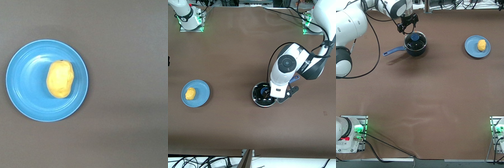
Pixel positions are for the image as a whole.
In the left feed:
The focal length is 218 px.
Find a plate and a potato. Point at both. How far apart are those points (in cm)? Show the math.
Plate: at (25, 86), depth ≈ 53.9 cm
Potato: at (59, 79), depth ≈ 49.1 cm
Difference across the image ≈ 8.6 cm
Depth difference = 53.9 − 49.1 = 4.8 cm
Straight-line distance = √(difference across the image² + depth difference²) = √(8.6² + 4.8²) = 9.8 cm
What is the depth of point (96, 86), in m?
0.543
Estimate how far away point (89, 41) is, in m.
0.526
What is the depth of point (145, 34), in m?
0.519
